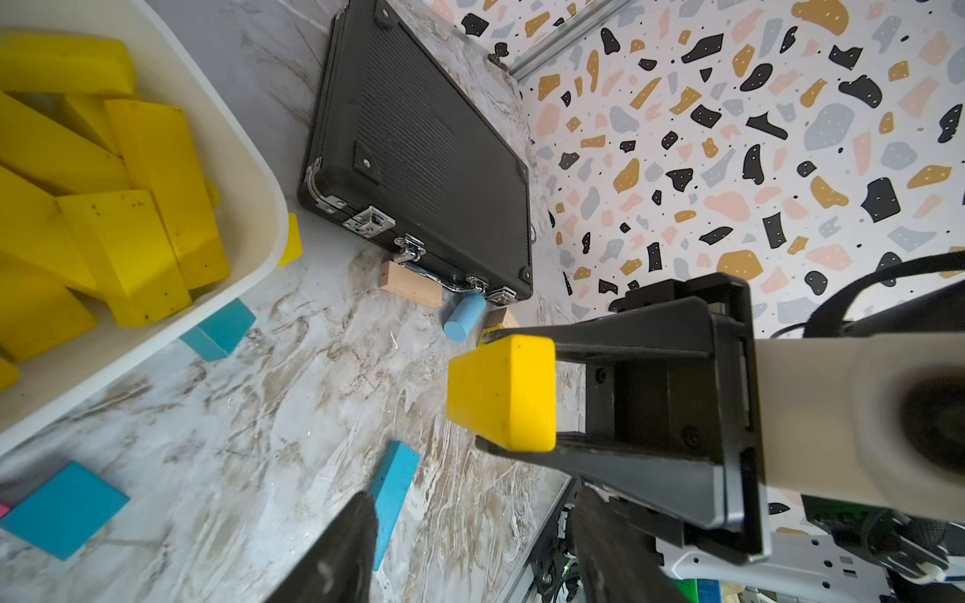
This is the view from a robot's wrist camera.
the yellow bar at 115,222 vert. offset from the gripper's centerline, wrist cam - 2.1 in up
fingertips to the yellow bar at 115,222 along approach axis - 3.9 in
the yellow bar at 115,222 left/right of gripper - left
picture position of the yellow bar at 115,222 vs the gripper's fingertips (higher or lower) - higher
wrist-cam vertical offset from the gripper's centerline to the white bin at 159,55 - 4.8 in up
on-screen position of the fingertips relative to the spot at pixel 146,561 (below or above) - above
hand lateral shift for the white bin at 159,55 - 6.4 in left
